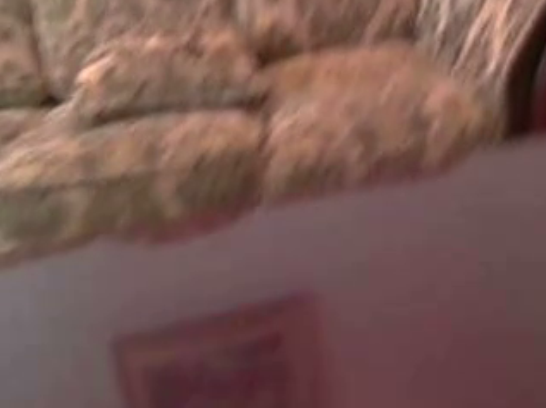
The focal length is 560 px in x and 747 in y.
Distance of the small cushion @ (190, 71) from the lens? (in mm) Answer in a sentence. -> The depth of the small cushion @ (190, 71) is 1268 mm.
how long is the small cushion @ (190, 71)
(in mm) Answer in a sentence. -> Measured along its longest side, the small cushion @ (190, 71) is about 395 mm.
